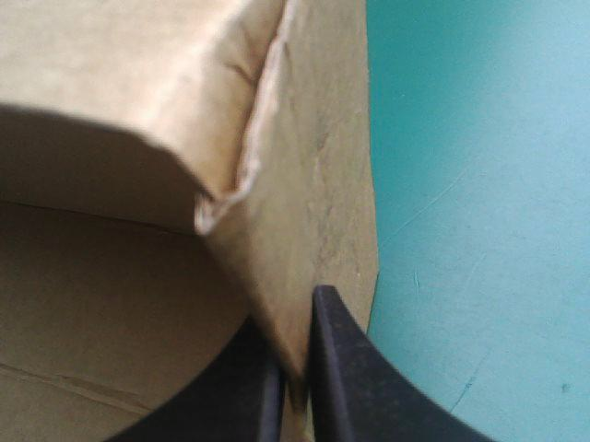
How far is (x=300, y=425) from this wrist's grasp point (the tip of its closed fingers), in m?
0.027

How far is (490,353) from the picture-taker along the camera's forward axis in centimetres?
20.1

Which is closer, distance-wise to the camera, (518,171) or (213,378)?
(213,378)

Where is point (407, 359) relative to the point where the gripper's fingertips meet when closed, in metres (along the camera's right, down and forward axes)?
(0.050, 0.041, 0.086)

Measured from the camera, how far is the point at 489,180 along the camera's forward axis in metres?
0.252

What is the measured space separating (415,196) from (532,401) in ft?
0.373

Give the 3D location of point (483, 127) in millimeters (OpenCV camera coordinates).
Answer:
(113, -43, 273)

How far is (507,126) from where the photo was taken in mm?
269

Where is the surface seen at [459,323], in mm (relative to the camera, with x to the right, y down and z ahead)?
(76, 57, 212)

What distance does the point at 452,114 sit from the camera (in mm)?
285

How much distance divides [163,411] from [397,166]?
0.748 feet

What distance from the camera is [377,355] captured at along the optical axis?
85 millimetres

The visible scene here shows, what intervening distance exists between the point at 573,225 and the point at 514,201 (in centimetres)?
2.9

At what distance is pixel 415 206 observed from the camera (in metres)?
0.254

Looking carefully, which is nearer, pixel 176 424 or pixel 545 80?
pixel 176 424

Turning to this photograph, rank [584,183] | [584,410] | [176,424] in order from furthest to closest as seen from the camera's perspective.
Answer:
1. [584,183]
2. [584,410]
3. [176,424]

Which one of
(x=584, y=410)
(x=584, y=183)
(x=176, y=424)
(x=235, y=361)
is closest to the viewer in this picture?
(x=176, y=424)

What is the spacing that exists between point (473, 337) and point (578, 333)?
0.042m

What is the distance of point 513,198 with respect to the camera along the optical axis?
0.792 feet

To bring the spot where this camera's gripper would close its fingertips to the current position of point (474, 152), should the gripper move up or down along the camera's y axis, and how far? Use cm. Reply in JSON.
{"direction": "up", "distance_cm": 5.9}

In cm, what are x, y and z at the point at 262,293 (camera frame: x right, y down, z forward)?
(-0.5, 1.6, 7.7)

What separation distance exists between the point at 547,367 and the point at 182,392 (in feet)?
0.580

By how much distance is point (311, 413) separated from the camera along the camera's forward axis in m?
0.107

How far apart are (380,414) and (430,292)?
0.550 ft

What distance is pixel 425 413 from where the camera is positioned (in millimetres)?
67

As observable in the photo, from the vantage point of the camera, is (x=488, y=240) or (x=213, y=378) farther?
(x=488, y=240)

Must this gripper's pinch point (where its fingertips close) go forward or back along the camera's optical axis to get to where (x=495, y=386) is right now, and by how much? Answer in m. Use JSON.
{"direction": "forward", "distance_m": 0.071}
